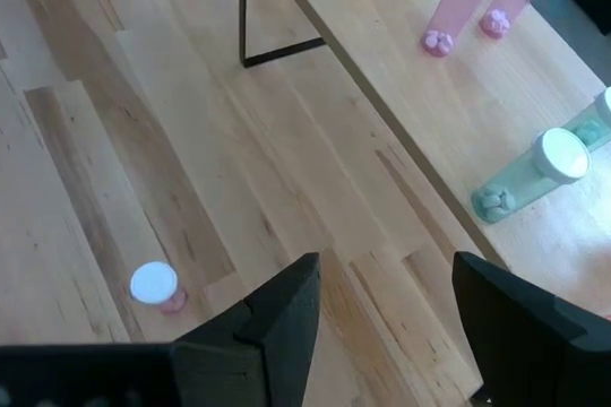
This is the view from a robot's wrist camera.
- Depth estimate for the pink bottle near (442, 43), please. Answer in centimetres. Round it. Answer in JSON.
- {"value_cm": 26}
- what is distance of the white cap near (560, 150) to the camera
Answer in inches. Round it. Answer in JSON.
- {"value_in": 6}
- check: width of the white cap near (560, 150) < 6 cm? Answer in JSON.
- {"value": true}
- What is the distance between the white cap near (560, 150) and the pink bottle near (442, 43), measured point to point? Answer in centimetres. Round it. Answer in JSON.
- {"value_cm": 14}
